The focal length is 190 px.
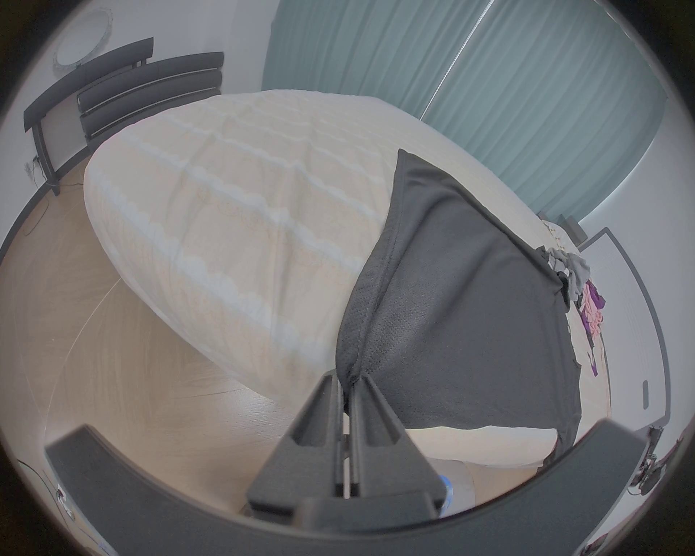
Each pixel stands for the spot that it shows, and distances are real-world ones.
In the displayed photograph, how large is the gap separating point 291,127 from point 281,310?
1.004 feet

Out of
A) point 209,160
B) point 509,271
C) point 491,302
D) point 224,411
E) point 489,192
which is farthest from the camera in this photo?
point 489,192

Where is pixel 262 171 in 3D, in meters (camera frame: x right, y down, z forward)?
(-0.091, -0.113, 0.174)

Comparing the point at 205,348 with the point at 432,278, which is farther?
the point at 432,278

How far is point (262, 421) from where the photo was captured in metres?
0.359

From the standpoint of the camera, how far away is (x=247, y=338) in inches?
4.37

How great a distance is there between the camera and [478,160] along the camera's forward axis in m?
1.160

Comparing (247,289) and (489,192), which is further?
(489,192)

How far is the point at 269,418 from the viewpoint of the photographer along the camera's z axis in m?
0.369

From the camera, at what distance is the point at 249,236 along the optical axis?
134mm

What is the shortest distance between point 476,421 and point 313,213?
252 mm

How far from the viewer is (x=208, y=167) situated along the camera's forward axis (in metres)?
0.153

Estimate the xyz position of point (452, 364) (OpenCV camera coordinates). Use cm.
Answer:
(9.1, 7.5, 13.9)

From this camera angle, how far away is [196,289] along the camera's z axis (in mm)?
109

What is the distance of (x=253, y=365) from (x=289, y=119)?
0.388 metres

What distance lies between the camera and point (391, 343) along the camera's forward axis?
12.7 centimetres

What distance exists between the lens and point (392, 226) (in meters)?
0.188

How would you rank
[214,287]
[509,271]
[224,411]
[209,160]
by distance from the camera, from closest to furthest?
1. [214,287]
2. [209,160]
3. [509,271]
4. [224,411]

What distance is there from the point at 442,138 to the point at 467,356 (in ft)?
3.577

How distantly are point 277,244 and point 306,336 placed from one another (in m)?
0.073

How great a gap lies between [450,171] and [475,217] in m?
0.210

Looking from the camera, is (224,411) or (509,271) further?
(224,411)

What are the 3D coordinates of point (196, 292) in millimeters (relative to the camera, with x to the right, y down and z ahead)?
(-105, 10, 109)
